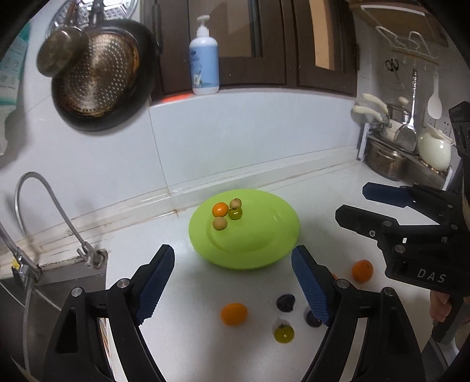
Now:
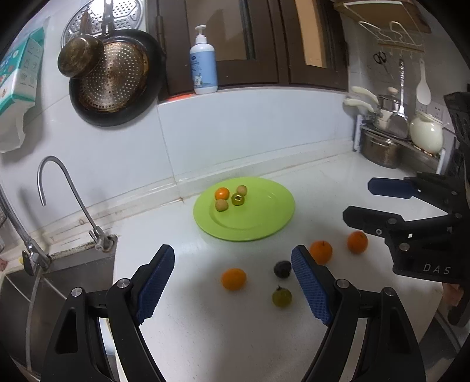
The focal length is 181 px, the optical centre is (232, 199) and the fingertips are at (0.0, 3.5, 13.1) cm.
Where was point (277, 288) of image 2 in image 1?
[279, 325]
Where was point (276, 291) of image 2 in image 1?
[279, 328]
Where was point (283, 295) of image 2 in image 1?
[286, 332]
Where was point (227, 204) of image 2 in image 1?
[225, 221]
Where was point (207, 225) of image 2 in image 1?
[203, 245]
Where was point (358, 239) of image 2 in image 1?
[364, 269]
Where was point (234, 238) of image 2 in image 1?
[234, 264]
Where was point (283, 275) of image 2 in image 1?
[286, 310]
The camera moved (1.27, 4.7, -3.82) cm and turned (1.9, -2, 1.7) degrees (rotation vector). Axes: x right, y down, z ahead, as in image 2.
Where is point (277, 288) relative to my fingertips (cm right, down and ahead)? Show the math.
Same point in image 1: (279, 325)
Lens distortion: too large to triangulate
Estimated depth ≈ 21.7 cm
Right of the camera ≈ 6.0 cm
Down from the camera ≈ 12.1 cm
From the fingertips = (right, down, depth) − fingertips = (6.0, 12.1, 21.7) − (0.0, 3.5, 13.1) = (6.0, 8.6, 8.6) cm
Between the fingers? no
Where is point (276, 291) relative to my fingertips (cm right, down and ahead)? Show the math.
Same point in image 1: (279, 328)
Lens distortion: too large to triangulate
Estimated depth ≈ 21.3 cm
Right of the camera ≈ 5.9 cm
Down from the camera ≈ 12.2 cm
From the fingertips = (right, down, depth) − fingertips = (5.9, 12.2, 21.3) − (0.0, 3.5, 13.1) = (5.9, 8.7, 8.2) cm
Between the fingers? no
